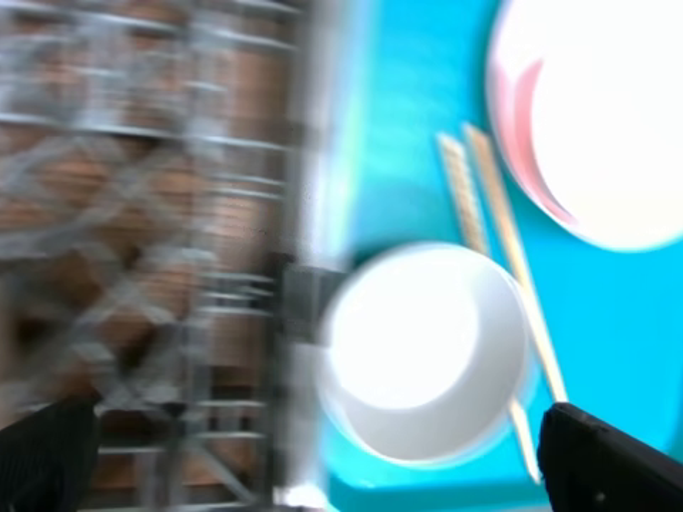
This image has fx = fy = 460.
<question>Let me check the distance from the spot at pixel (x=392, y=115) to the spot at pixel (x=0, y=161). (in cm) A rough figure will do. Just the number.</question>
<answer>21</answer>
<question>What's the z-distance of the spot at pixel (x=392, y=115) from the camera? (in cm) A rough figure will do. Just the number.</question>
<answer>27</answer>
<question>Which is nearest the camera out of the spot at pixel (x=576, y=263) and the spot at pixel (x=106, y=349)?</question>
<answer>spot at pixel (x=106, y=349)</answer>
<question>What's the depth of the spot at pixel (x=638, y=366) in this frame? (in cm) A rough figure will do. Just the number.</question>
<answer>34</answer>
